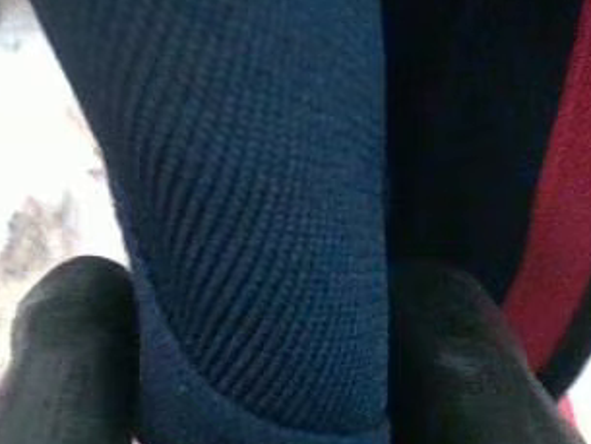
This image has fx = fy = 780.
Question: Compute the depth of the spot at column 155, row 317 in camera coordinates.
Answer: 2.6 inches

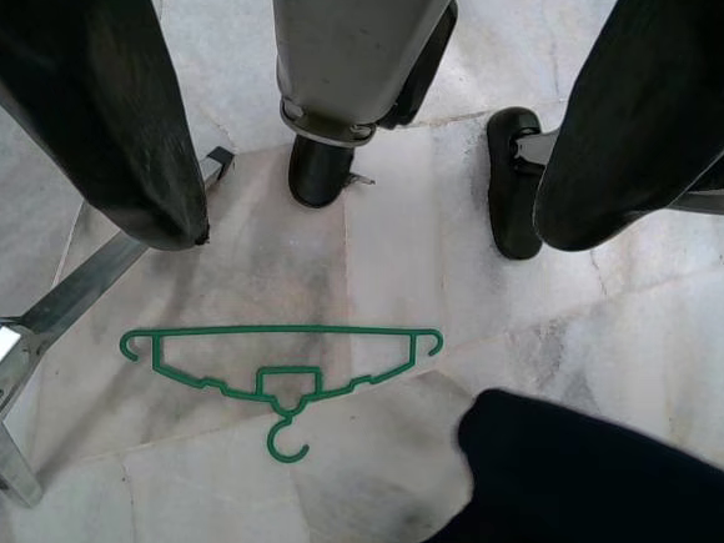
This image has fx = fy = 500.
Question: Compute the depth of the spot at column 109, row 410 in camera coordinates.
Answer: 21.3 inches

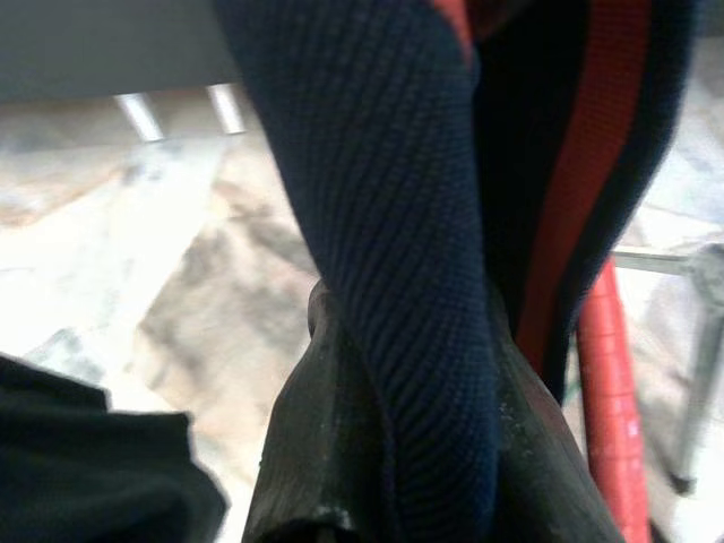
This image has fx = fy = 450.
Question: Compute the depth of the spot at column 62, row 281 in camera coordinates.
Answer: 34.4 inches

